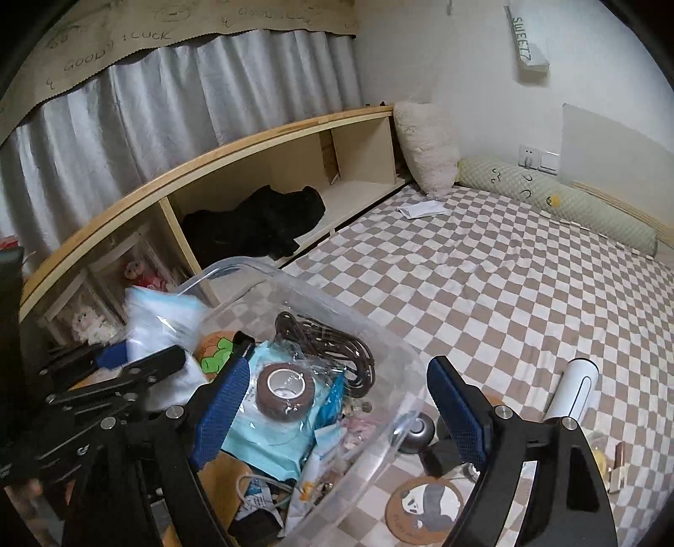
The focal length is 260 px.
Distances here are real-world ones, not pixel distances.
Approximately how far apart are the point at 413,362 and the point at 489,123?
3.304 ft

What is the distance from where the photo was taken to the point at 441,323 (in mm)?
426

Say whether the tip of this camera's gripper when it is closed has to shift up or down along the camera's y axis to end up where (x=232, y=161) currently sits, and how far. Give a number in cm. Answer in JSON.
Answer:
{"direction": "up", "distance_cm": 26.4}

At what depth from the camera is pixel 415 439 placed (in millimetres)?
269

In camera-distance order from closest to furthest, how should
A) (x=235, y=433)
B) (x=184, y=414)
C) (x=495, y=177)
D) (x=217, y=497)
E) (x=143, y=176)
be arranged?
(x=184, y=414), (x=217, y=497), (x=235, y=433), (x=143, y=176), (x=495, y=177)

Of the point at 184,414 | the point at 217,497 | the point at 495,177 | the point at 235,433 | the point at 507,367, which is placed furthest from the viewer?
the point at 495,177

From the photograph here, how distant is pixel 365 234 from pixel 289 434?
1.771ft

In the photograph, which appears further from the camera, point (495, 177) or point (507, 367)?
point (495, 177)

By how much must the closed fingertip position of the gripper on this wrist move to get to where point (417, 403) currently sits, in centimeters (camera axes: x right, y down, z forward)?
(5.3, 4.2, 3.2)

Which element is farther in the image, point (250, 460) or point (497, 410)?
point (250, 460)

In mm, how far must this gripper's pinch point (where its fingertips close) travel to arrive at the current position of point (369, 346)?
72

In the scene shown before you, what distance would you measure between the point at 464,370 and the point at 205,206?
70.4 centimetres

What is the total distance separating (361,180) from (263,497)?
92.7 cm

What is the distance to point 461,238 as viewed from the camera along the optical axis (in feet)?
1.940

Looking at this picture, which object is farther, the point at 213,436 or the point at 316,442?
the point at 316,442

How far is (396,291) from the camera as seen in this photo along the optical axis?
0.490m

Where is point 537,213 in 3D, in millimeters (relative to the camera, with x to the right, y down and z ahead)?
(639, -244, 635)

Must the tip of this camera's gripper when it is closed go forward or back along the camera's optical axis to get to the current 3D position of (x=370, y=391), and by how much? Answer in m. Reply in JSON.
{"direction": "forward", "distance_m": 0.061}

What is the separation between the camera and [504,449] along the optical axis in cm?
5.1

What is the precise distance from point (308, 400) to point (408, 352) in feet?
0.261

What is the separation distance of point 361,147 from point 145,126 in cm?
67.7

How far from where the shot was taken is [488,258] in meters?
0.532

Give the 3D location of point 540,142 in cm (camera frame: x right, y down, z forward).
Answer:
(71.6, -52.6, 60.4)

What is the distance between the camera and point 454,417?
0.078m

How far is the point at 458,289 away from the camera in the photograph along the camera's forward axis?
0.474m

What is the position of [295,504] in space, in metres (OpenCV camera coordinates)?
(-0.028, 0.137, 0.122)

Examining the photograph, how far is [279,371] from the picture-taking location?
19.2 centimetres
